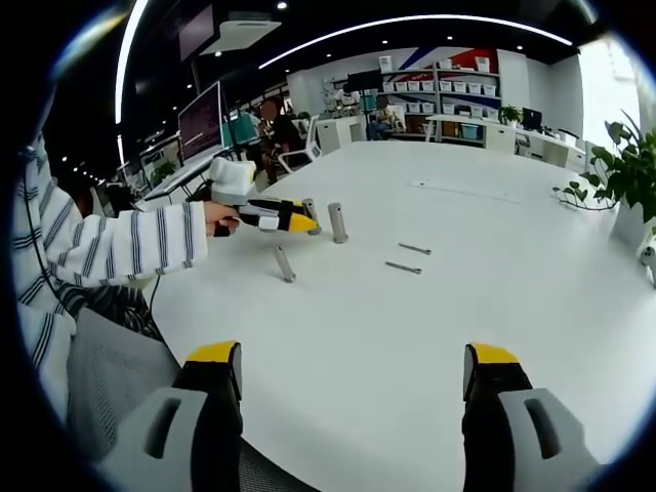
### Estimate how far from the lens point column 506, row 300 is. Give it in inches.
8.1 in

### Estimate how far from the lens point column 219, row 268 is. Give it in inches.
14.0 in

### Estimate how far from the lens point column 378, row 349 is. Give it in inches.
7.9 in

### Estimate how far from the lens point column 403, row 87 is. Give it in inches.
154.1 in

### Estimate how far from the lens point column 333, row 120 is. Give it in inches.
120.2 in

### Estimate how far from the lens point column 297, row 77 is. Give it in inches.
179.2 in

